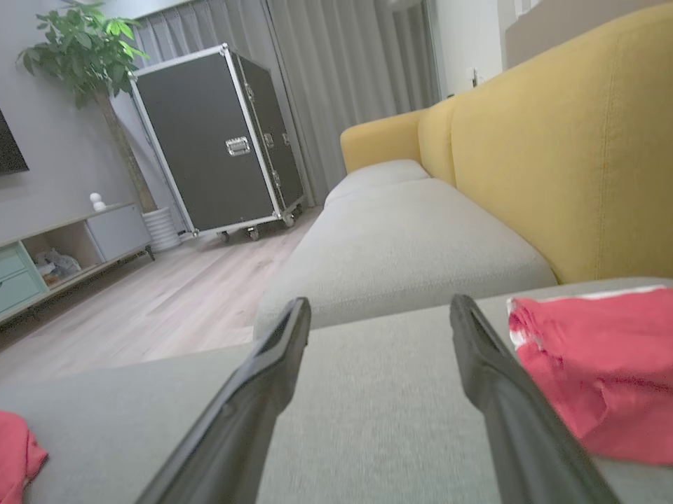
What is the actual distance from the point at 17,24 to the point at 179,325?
2686mm

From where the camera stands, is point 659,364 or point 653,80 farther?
point 653,80

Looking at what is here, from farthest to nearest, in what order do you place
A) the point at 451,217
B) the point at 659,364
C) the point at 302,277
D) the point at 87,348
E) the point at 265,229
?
1. the point at 265,229
2. the point at 87,348
3. the point at 451,217
4. the point at 302,277
5. the point at 659,364

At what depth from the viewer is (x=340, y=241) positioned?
82.0cm

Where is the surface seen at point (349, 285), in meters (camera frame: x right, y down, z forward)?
(0.024, 0.062, 0.620)

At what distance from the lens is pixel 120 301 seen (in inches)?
84.04

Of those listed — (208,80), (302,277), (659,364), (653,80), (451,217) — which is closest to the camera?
(659,364)

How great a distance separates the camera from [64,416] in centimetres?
39.0

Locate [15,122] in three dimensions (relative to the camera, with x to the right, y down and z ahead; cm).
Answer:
(-211.2, -85.6, 249.8)

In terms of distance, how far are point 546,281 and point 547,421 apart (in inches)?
23.14

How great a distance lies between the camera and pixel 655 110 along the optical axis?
406 millimetres

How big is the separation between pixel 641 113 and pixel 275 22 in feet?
11.55

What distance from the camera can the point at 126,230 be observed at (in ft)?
8.92

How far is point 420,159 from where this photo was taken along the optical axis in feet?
8.53

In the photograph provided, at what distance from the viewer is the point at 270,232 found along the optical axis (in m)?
2.88

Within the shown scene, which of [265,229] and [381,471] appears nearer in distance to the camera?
[381,471]

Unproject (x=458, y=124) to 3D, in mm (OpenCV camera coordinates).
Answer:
(456, -476, 1281)

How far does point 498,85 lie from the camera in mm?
867

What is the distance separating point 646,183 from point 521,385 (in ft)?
1.78

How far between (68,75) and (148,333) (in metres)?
2.43

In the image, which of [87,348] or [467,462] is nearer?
[467,462]

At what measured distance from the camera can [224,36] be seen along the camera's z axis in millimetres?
3356

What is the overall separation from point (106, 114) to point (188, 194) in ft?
3.52
